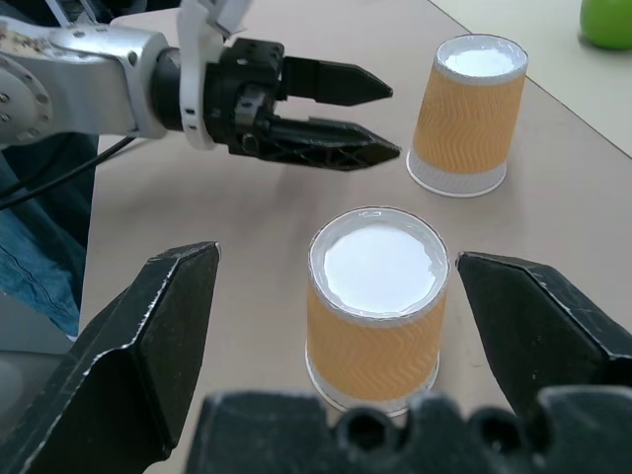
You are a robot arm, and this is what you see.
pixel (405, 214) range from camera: 17 centimetres.
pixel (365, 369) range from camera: 16 centimetres.
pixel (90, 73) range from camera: 21 centimetres.
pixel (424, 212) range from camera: 28 centimetres.
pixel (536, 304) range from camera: 7 centimetres.
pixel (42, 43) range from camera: 21 centimetres.
